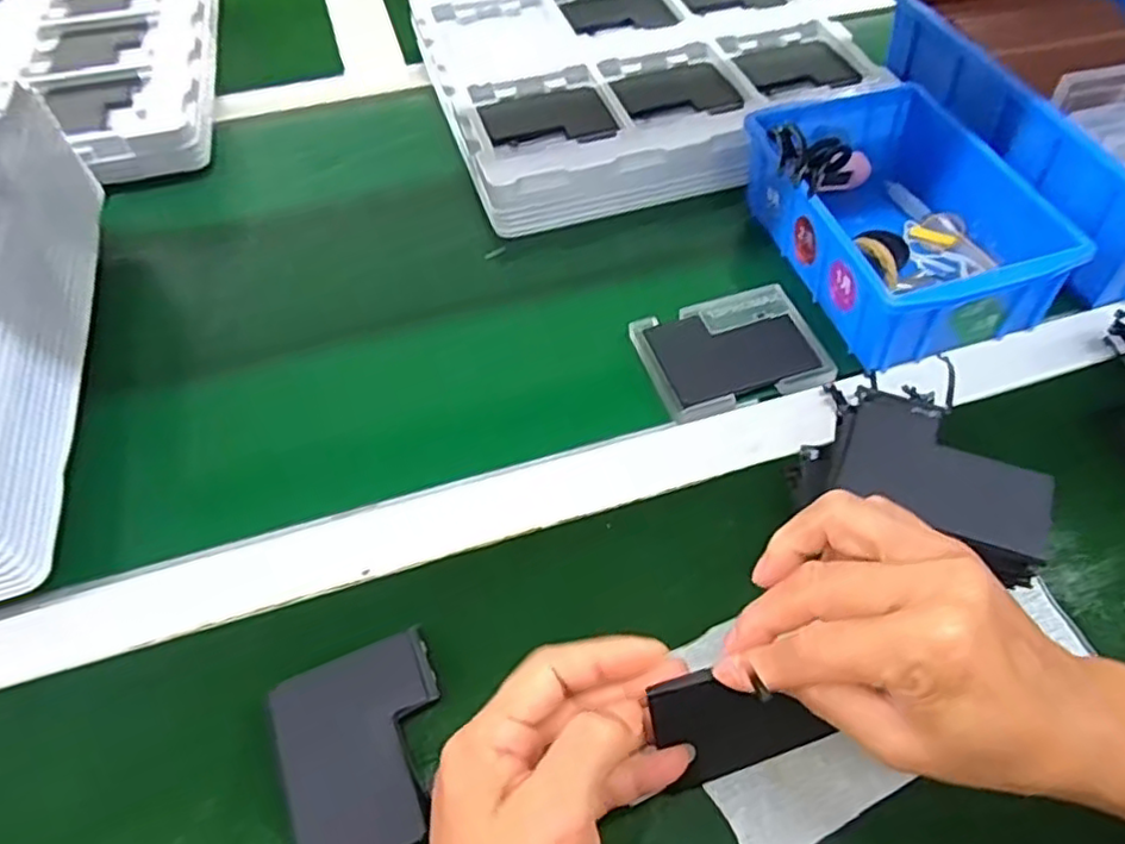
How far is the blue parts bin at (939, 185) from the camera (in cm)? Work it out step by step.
Edges: (762, 109), (1009, 333)
Actual span ~ 21.1 cm
Apparent span = sqrt((1009 - 762)**2 + (333 - 109)**2) = 333 px
Focal length ~ 760 px
Depth = focal length * actual span / apparent span = 760 * 21.1 / 333 = 48.2 cm
